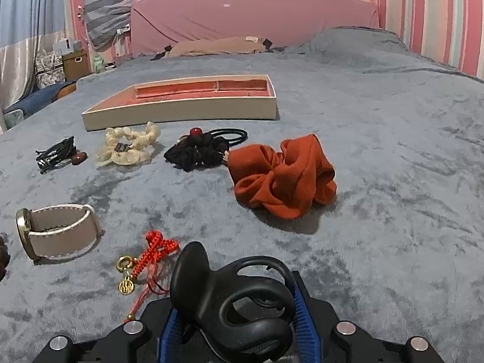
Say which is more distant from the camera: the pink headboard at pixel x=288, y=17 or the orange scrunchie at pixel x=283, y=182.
The pink headboard.
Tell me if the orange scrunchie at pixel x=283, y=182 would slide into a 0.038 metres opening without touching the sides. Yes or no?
No.
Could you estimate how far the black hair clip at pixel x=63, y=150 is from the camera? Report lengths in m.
0.292 metres.
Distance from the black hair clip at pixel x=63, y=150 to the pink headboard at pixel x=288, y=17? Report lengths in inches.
75.7 inches.
